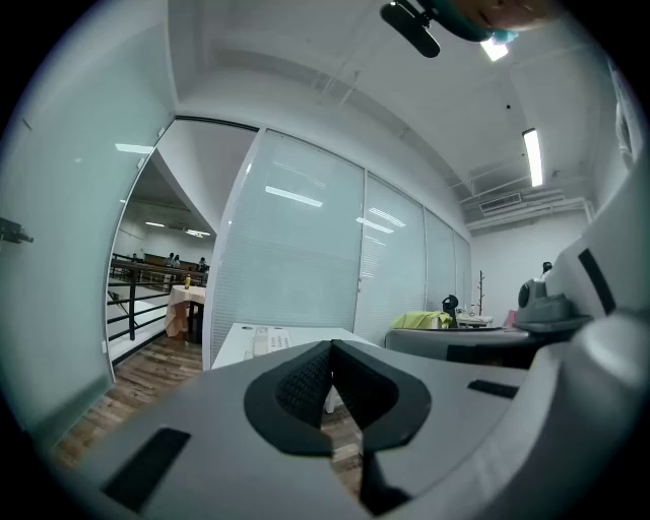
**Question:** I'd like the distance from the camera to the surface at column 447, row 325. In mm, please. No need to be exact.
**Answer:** 1013

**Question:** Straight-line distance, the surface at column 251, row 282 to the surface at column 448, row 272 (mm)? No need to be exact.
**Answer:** 2657

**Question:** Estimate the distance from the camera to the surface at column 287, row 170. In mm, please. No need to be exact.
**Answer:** 1110

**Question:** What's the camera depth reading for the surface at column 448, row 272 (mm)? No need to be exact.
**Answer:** 2049

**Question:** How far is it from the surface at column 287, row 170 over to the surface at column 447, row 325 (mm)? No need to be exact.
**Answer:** 1822

